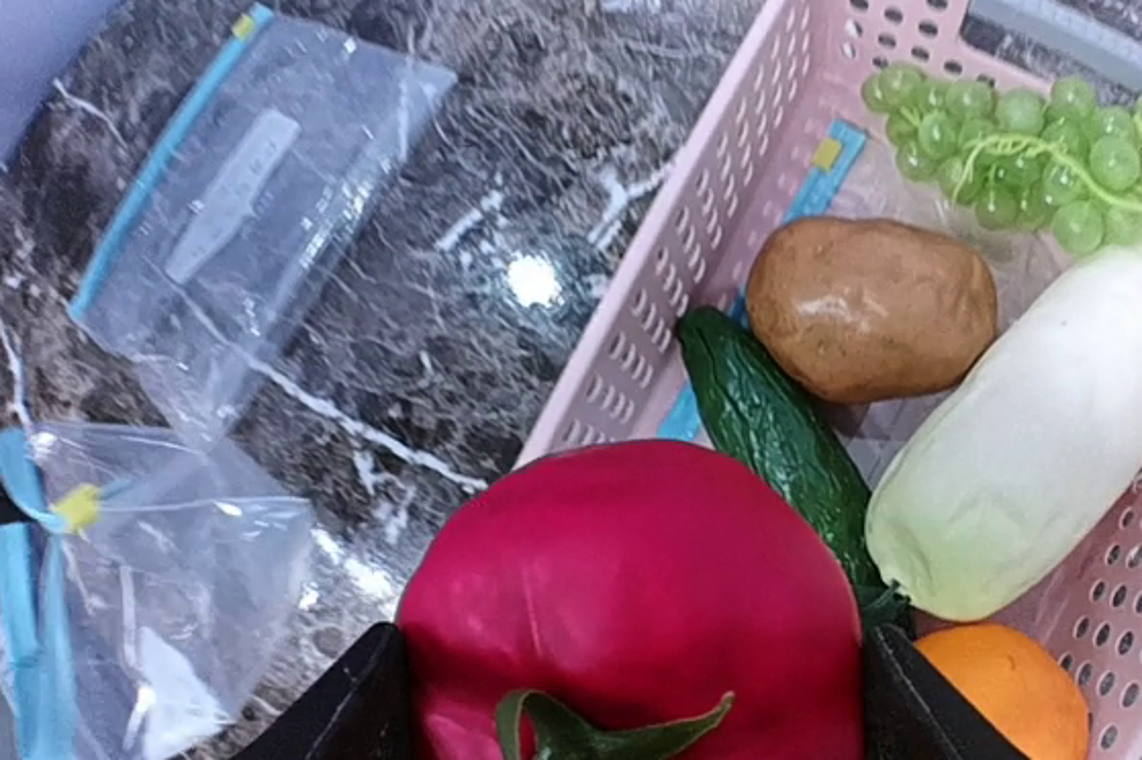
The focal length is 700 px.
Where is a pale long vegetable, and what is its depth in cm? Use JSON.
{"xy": [1051, 413], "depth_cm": 17.7}
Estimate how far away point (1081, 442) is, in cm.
17.1
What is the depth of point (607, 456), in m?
0.09
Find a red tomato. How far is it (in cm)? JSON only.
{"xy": [642, 587], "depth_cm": 7.4}
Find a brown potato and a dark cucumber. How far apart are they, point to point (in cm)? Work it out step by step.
Brown potato: at (871, 307), depth ≈ 21.6 cm
Dark cucumber: at (775, 423), depth ≈ 23.1 cm
Gap in the image plane ≈ 4.8 cm
Depth gap = 23.1 − 21.6 = 1.5 cm
Total distance = √(gap in the image plane² + depth gap²) = √(4.8² + 1.5²) = 5.0 cm
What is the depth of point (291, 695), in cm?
26.5
